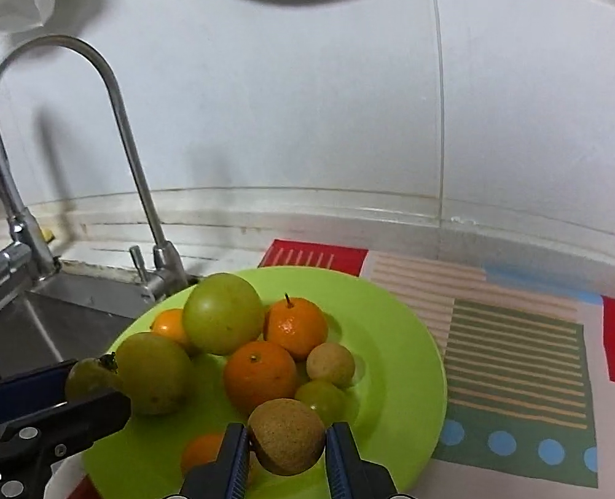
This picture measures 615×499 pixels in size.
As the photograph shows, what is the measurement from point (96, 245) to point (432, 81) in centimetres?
44.2

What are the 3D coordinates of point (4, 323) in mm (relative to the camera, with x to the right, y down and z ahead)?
(-387, 72, 365)

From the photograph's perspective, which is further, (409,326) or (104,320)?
(104,320)

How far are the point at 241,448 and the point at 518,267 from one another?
0.871ft

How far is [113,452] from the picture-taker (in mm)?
162

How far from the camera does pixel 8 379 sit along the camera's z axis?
0.376 feet

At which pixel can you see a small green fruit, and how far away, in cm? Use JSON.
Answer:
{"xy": [322, 398], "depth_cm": 17.5}

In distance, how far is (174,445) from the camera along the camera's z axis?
0.574ft

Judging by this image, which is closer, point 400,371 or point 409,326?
point 400,371

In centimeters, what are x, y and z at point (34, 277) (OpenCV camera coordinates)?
(-38.0, 1.9, 43.1)

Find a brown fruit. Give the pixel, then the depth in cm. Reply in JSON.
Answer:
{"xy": [286, 434], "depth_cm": 10.3}

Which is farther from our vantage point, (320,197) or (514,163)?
(320,197)

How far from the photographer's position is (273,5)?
0.856 feet

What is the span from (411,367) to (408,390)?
0.054ft

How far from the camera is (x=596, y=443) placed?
149 mm

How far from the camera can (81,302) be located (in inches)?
14.55

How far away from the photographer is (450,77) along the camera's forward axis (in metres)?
0.244

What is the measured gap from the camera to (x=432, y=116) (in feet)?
0.870

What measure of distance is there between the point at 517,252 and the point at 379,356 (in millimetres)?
150

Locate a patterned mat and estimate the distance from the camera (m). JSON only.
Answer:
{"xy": [515, 352], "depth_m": 0.218}
